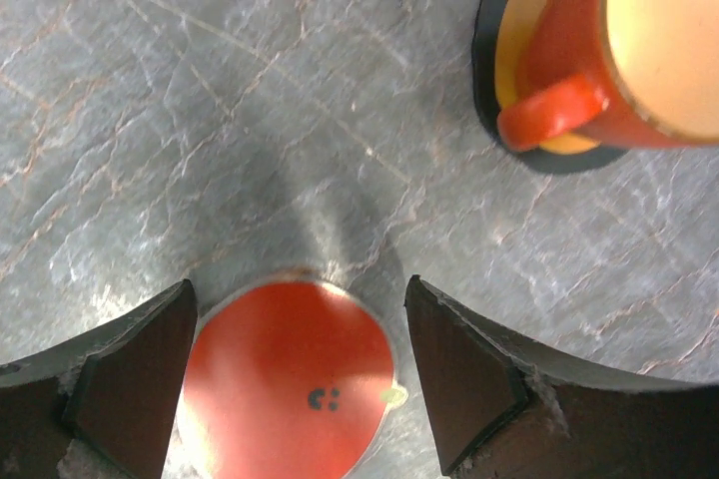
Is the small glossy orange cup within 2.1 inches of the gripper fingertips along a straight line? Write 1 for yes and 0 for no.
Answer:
0
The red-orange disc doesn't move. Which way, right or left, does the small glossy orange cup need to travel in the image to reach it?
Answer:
left
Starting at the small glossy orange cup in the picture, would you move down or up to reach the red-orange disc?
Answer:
down
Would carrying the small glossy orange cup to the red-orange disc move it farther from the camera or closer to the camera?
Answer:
farther
